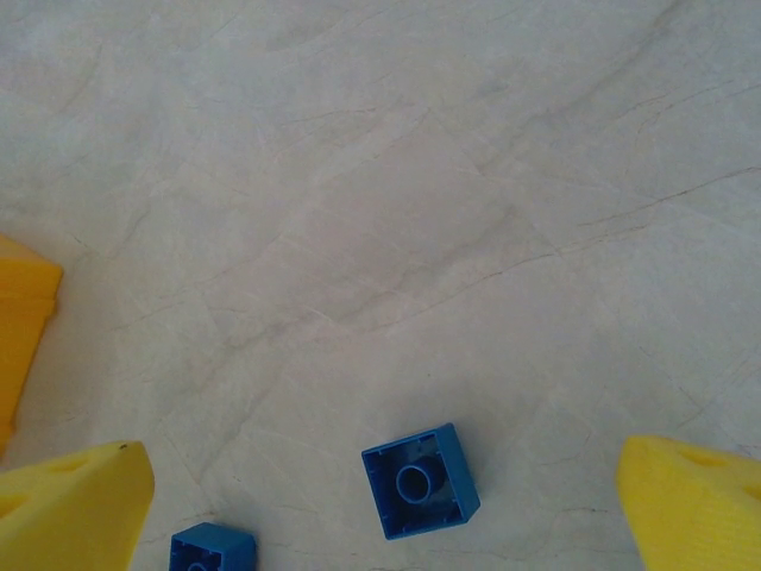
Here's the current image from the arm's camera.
Should a rope on the orange bin near (30, 280) be pulled leftwards to centre it in the frame?
Answer:
no
If you faced the camera, which of your ears, left or right, would be nearer to the orange bin near (30, 280)?
Answer:
right
